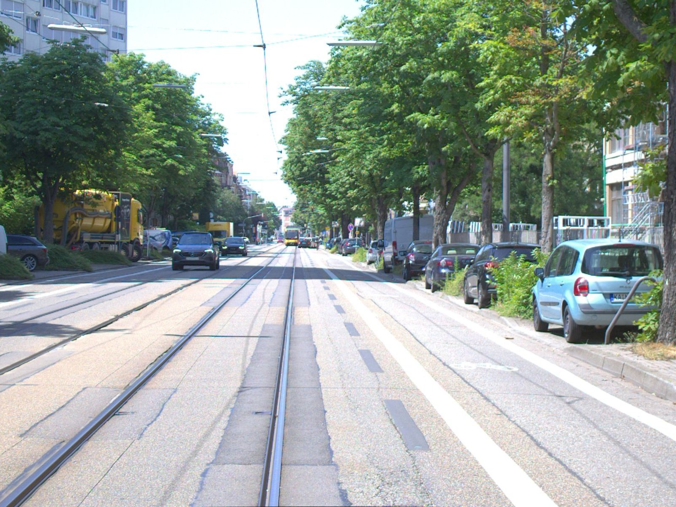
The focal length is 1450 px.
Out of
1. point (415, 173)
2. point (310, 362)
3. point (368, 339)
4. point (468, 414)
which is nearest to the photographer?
point (468, 414)

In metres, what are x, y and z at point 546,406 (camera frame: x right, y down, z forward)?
(1.97, 1.43, 13.70)

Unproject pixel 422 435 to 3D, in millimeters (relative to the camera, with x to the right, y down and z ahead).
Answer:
(654, 1406, 11247)

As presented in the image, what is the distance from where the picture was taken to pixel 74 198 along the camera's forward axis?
240ft

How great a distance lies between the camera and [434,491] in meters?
8.79

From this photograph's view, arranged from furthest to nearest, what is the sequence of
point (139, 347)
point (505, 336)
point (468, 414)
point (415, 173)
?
1. point (415, 173)
2. point (505, 336)
3. point (139, 347)
4. point (468, 414)

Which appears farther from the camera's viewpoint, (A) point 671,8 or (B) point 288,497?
(A) point 671,8

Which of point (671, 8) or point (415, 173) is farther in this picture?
point (415, 173)

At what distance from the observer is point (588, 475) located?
9609 mm

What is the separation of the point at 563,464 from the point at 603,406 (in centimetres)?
381

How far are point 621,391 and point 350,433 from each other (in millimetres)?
5206

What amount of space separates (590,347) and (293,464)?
36.1 ft

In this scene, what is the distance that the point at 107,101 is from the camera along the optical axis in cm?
6917

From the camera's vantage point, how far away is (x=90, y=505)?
26.3 feet

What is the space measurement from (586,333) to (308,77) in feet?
194

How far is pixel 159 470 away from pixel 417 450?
2.00 m

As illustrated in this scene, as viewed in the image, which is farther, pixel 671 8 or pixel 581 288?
pixel 581 288

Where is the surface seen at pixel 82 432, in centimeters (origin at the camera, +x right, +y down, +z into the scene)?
(-199, 138, 1123)

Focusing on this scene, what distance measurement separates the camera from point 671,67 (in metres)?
18.1

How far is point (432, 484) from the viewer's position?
29.5 ft

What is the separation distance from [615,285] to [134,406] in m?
10.8

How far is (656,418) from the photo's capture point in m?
13.1

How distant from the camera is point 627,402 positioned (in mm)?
14423
